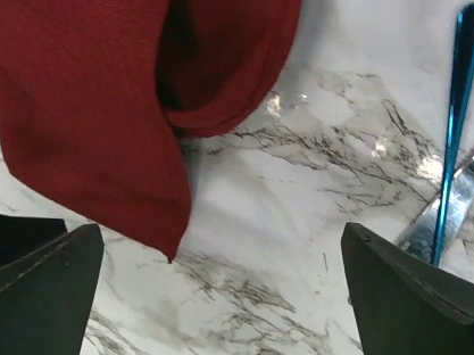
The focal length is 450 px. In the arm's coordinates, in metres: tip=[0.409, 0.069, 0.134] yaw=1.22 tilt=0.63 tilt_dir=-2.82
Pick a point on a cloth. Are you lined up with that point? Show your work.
Cloth: pixel (133, 22)
Spot straight below the gripper: (313, 136)
Gap right in the picture ≈ -0.059 m
Gap up in the picture ≈ 0.063 m
Picture right, in the arm's axes = (cos(yaw), sin(yaw)) = (cos(1.22), sin(1.22)) = (0.344, 0.939)
Picture up, in the arm's axes = (-sin(yaw), cos(yaw)) = (-0.939, 0.344)
Move = gap right * picture right + gap up * picture up = -0.059 * (0.344, 0.939) + 0.063 * (-0.939, 0.344) = (-0.079, -0.034) m
New position = tip + move = (0.409, 0.069) + (-0.079, -0.034) = (0.330, 0.035) m
Distance to move = sqrt((-0.079)^2 + (-0.034)^2) = 0.086 m
Lined up (within 0.02 m)? 0.086 >= 0.02, so no
